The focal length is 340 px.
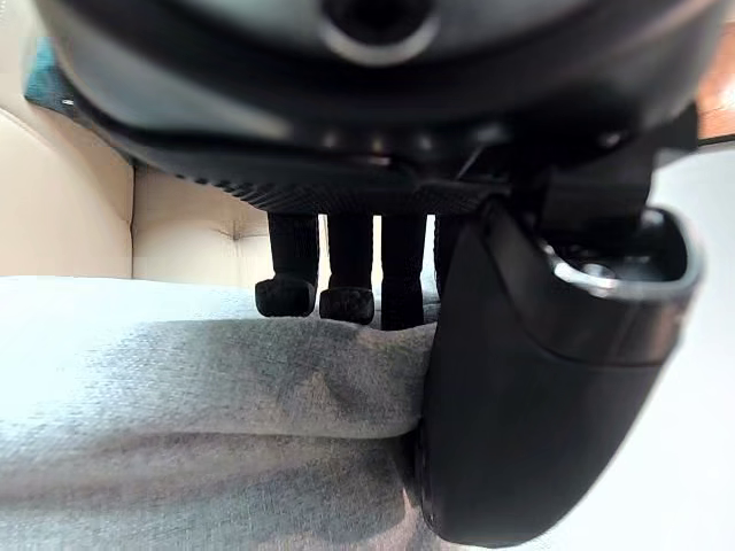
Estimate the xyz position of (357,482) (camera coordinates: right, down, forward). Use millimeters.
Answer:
(-6, 46, 83)

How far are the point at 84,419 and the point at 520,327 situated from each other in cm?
8.8

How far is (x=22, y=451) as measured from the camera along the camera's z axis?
0.068 m

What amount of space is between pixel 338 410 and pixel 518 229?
5.5 centimetres

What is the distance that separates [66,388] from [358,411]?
6.3 cm

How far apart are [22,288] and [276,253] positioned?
7.1 cm

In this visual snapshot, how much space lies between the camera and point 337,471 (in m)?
0.082

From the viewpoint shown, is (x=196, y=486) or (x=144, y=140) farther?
(x=196, y=486)

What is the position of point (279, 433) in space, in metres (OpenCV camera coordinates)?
(-0.023, 0.032, 0.078)

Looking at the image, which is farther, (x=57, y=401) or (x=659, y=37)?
(x=57, y=401)

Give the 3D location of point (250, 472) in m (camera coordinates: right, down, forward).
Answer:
(-0.031, 0.042, 0.081)

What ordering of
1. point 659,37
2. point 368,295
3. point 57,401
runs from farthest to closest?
point 368,295 > point 57,401 > point 659,37

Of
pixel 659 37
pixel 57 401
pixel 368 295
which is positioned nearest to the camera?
pixel 659 37

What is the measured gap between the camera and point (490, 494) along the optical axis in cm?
6.6

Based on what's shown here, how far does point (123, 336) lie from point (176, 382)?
0.018m

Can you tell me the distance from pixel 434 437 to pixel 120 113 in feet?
0.258

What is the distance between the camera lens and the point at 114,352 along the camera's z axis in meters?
0.077

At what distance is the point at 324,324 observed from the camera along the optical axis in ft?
0.273

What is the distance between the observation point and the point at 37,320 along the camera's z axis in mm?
84

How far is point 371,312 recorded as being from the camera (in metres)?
0.127

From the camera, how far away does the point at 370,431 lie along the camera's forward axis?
0.259 ft

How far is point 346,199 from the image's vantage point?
0.243 feet
